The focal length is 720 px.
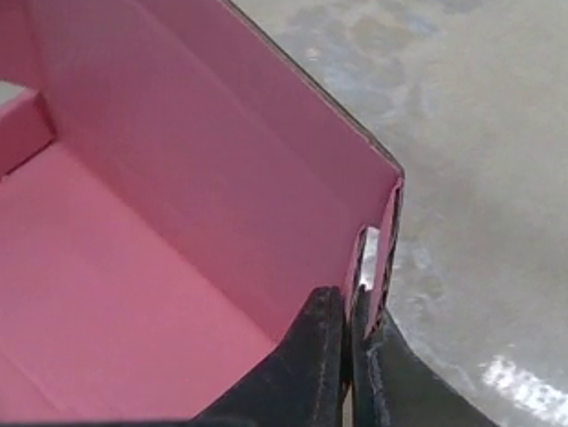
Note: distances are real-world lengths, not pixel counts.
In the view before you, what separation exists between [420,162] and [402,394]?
0.719 feet

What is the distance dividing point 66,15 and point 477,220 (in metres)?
0.171

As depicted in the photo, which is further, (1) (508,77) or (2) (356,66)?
(2) (356,66)

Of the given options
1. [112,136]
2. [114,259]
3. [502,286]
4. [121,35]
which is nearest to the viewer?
[121,35]

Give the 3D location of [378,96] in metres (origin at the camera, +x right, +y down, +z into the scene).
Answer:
(0.042, -0.051, 0.316)

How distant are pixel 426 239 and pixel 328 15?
4.81 inches

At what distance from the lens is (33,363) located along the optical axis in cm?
22.1

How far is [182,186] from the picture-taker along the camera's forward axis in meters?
0.197

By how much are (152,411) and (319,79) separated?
0.563 ft

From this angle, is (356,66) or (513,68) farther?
(356,66)

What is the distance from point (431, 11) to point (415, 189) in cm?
8.8

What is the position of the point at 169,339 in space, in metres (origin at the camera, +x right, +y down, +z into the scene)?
(-0.034, 0.038, 0.223)

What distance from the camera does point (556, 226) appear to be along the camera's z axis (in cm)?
27.2

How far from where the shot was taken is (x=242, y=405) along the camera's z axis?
86 mm

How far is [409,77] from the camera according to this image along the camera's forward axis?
315 mm

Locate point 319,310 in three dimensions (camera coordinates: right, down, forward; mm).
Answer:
(6, 17, 127)

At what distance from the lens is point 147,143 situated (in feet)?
0.644

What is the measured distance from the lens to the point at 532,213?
27.7cm

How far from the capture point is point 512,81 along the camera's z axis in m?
0.300

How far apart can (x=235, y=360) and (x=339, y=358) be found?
0.394 feet

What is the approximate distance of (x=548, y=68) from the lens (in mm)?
298

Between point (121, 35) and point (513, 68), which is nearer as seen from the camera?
point (121, 35)

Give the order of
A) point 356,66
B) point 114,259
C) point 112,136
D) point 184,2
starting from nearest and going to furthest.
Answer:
point 184,2 → point 112,136 → point 114,259 → point 356,66
